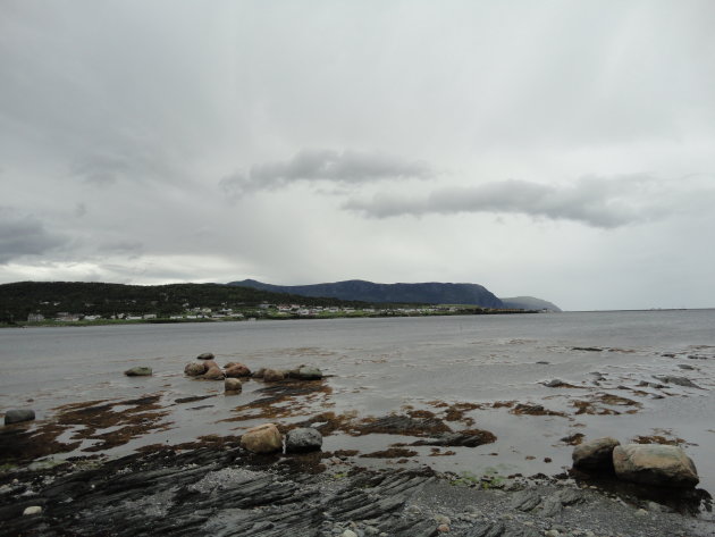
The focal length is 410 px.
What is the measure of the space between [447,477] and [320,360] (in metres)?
39.9

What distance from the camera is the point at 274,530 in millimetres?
10156

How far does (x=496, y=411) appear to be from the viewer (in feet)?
76.5

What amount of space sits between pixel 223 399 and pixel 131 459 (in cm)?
1318

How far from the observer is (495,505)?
37.8 feet

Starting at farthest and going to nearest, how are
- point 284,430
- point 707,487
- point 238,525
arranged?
point 284,430
point 707,487
point 238,525

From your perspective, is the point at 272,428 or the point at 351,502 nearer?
the point at 351,502

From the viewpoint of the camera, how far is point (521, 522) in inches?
411

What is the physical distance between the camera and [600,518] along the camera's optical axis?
10766 mm

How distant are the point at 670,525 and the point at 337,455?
1053cm

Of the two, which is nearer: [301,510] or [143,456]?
[301,510]

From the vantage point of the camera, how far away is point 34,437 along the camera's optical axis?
20.0m

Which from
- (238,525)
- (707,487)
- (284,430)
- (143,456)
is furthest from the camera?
(284,430)

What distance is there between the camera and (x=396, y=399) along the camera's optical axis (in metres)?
27.3

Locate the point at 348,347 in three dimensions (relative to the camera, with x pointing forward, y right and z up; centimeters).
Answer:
(7162, -148, -1384)

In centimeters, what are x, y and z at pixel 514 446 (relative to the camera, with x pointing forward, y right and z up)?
(1712, 655, -742)

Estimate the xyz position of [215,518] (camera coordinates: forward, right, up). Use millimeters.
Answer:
(10914, -3781, -6627)

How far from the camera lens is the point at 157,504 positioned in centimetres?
1173

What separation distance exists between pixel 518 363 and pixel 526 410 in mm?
22633

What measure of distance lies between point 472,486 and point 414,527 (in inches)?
140

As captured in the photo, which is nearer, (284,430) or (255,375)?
(284,430)

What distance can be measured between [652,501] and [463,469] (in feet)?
18.0

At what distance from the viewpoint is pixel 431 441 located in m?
18.0
